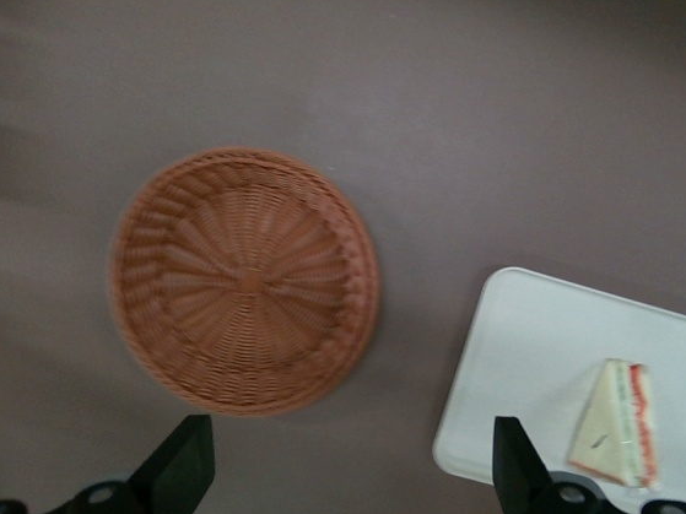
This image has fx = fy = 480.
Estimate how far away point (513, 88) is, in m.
0.535
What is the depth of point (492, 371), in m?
0.571
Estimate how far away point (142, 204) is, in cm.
50.5
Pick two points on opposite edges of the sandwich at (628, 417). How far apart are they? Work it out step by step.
Physical size ≈ 13.3 cm
Endpoints: (606, 479), (645, 373)
Apparent size = sqrt((645 - 606)^2 + (479 - 373)^2) = 113 px
